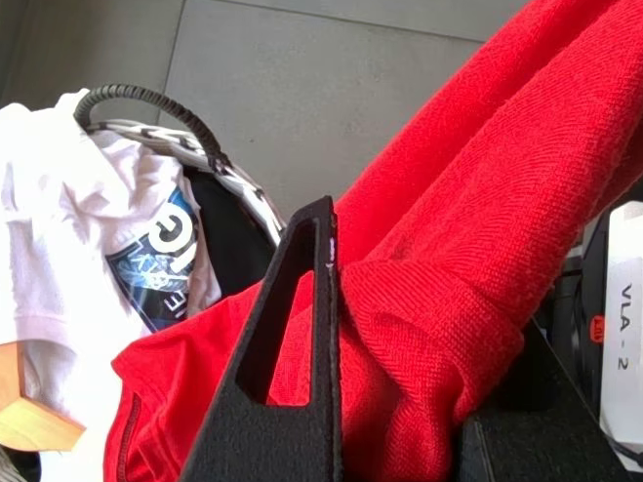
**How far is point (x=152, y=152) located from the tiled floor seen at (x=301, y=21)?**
51.7 cm.

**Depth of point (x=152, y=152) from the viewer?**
60.5 cm.

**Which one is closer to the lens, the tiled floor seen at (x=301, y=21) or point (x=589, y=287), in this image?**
Point (x=589, y=287).

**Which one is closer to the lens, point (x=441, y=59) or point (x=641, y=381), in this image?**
Point (x=641, y=381).

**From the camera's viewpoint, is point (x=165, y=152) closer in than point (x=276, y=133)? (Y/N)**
Y.

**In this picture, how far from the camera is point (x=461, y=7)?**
104.8 cm.

